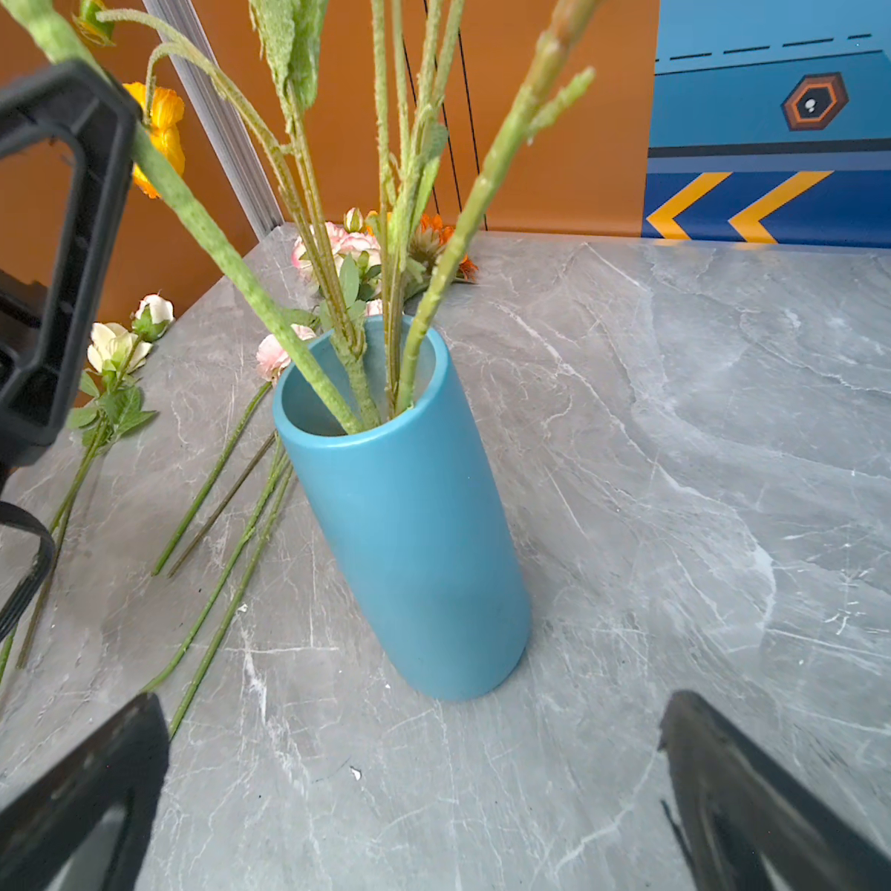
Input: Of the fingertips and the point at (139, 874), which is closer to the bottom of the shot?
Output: The point at (139, 874).
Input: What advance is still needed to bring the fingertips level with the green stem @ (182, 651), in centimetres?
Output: Around 20.9 cm.
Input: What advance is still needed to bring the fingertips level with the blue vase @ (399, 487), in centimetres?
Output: Around 9.2 cm.
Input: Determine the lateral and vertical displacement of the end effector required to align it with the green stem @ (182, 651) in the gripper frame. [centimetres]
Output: Left 17.3 cm / down 22.4 cm.
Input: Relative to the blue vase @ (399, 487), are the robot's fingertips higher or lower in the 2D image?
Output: Lower.
